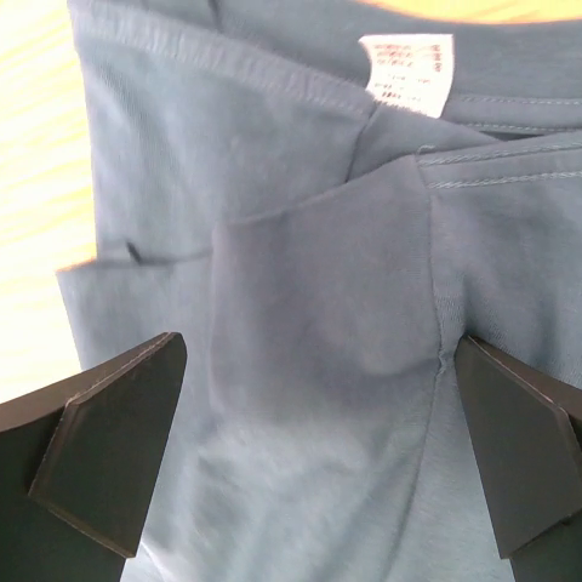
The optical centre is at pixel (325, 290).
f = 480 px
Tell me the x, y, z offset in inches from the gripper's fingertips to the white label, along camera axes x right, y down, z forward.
(1.1, -3.2, -0.4)
